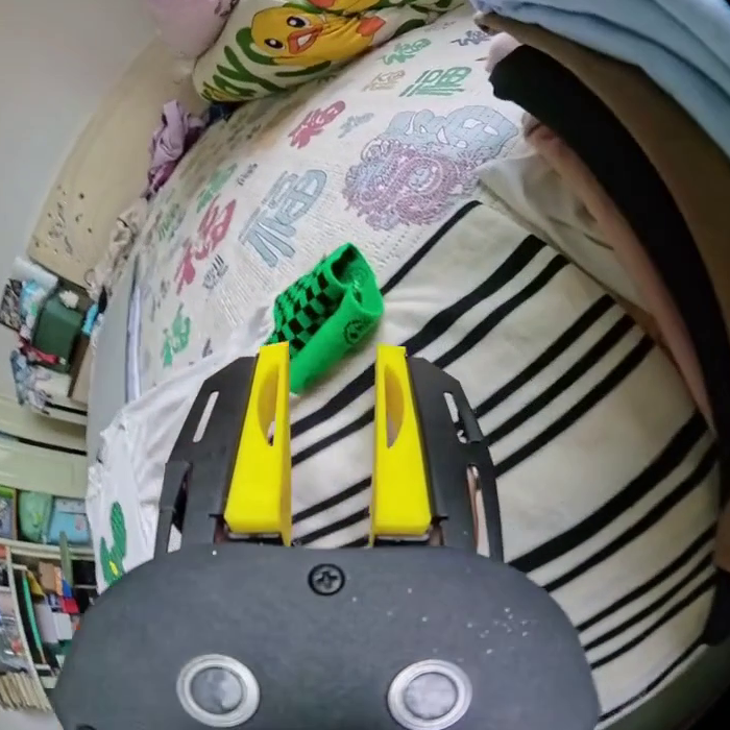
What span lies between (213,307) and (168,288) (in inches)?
11.66

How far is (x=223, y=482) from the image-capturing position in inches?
2.50

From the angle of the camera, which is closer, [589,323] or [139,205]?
[589,323]

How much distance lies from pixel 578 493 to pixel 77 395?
7.824 ft

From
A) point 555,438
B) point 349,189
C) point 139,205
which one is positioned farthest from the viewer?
point 139,205

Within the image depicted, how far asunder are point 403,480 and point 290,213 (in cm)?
40.3

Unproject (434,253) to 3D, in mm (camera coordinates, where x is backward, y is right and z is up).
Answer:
(-225, 57, 88)

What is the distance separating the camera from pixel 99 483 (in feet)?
1.896

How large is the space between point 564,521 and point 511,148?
29.9 centimetres

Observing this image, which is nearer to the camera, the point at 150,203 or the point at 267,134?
the point at 267,134

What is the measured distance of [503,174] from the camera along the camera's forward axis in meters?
0.205

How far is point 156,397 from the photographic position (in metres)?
0.468

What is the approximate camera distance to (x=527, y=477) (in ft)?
0.508

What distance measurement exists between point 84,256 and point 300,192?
6.651 ft

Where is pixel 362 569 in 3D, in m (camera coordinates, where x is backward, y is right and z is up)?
(-0.046, 0.000, -0.037)

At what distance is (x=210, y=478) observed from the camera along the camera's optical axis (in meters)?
0.064

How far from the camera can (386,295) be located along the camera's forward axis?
236 millimetres

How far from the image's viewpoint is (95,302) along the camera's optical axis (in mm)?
1223

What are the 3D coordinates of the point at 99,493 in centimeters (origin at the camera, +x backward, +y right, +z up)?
(-56.7, -72.7, -37.4)

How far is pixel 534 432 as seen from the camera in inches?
6.27

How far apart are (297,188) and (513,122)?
304 mm

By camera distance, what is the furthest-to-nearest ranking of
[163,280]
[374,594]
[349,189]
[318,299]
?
1. [163,280]
2. [349,189]
3. [318,299]
4. [374,594]

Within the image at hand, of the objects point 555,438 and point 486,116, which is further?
point 486,116
